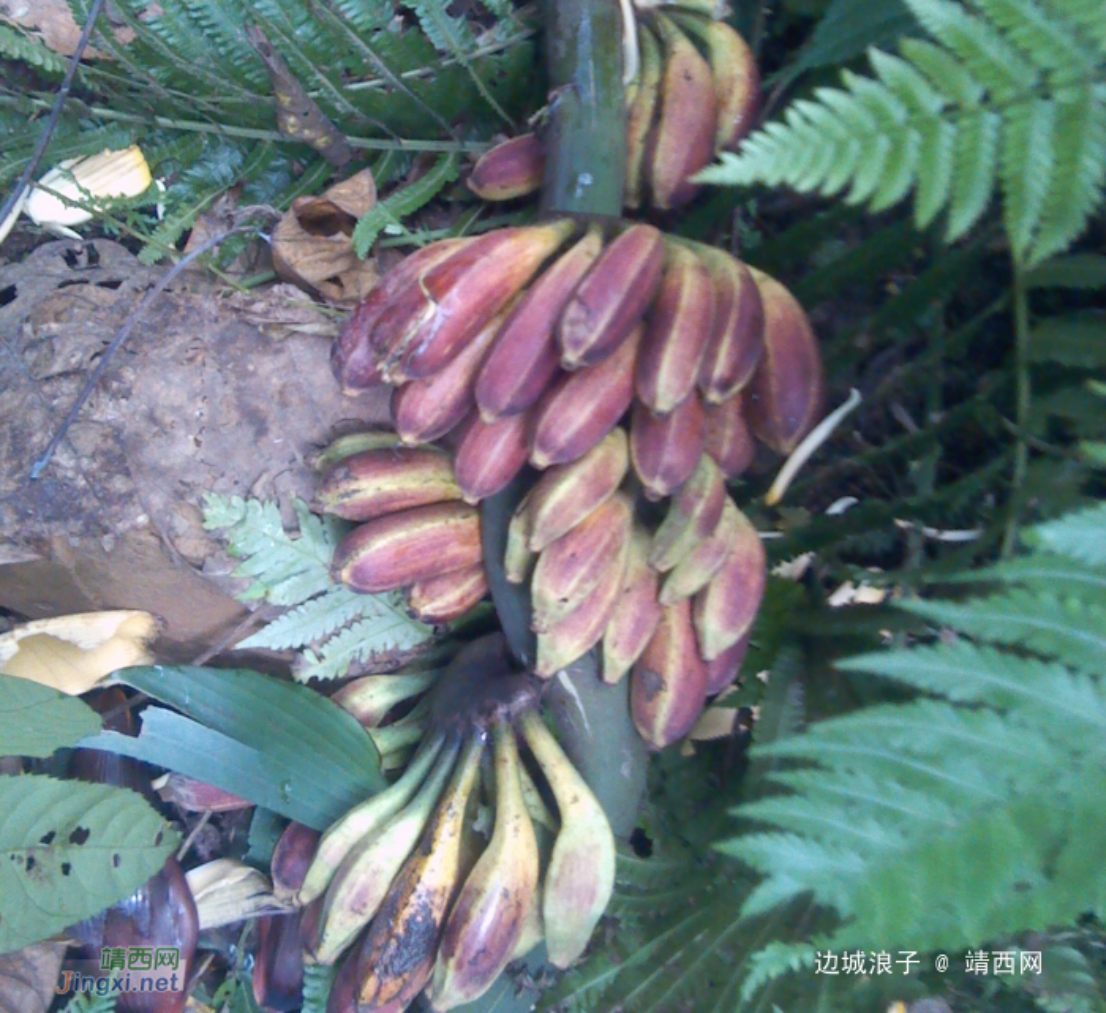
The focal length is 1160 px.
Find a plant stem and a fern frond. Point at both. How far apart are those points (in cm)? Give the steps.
Plant stem: pixel (1021, 406), depth: about 60.4 cm
Fern frond: pixel (310, 591), depth: about 67.2 cm
Gap across the image: about 39.6 cm
Depth gap = 67.2 - 60.4 = 6.8 cm
Total distance = sqrt(gap across the image^2 + depth gap^2) = sqrt(39.6^2 + 6.8^2) = 40.2 cm
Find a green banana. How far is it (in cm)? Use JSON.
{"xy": [490, 893], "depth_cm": 58.7}
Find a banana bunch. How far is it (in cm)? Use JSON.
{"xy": [596, 430], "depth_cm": 55.6}
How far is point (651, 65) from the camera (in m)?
0.620
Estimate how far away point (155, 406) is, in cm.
66.0
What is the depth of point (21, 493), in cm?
65.0
